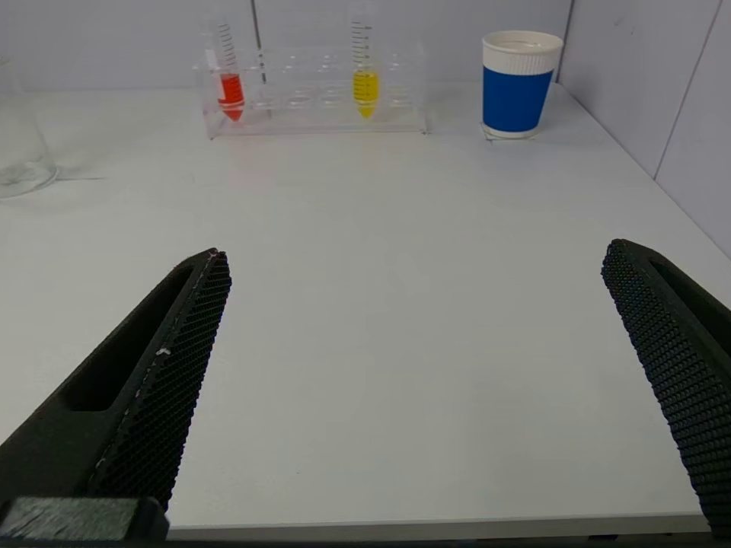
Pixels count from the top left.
**Question:** How far away from the viewer does the spot at pixel (522, 319) sit? Answer in inches. Reply in plain English.
**Answer:** Measured from the camera, the spot at pixel (522, 319) is 12.0 inches away.

**Question:** From where this photo was taken, how far away is the spot at pixel (11, 192)? Answer in inches. Reply in plain English.
**Answer:** As far as I can tell, the spot at pixel (11, 192) is 17.6 inches from the camera.

**Question:** I'd like to know which is nearer the camera: the spot at pixel (306, 367) or the spot at pixel (563, 294). Reply in plain English.
**Answer:** Measured from the camera, the closer of the spot at pixel (306, 367) and the spot at pixel (563, 294) is the spot at pixel (306, 367).

